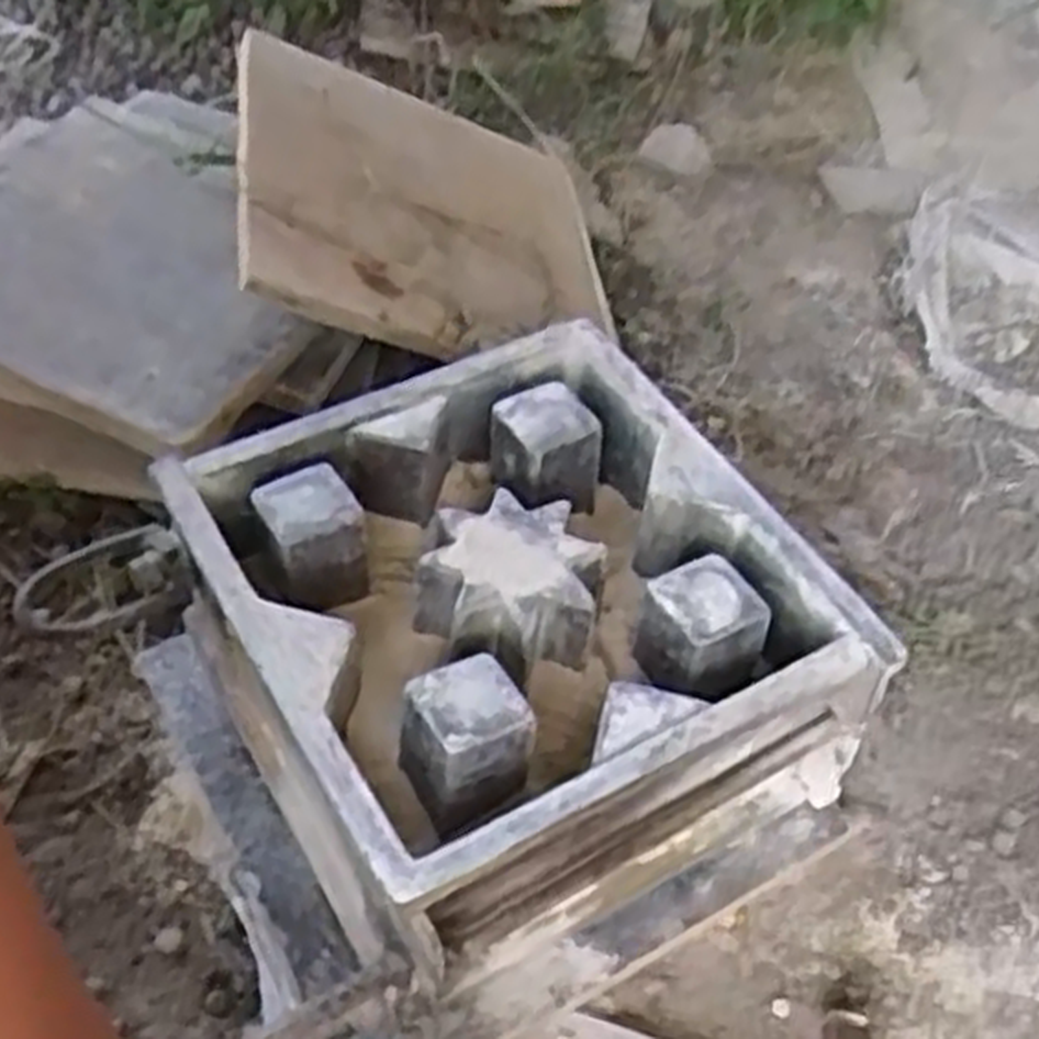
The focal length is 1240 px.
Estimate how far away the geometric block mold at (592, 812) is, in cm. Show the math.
Edge pixels: (275, 804), (855, 591)
True size ~ 26.6 cm
Apparent size = sqrt((855 - 275)**2 + (804 - 591)**2) = 618 px
Distance = focal length * true size / apparent size = 1240 * 26.6 / 618 = 53.4 cm
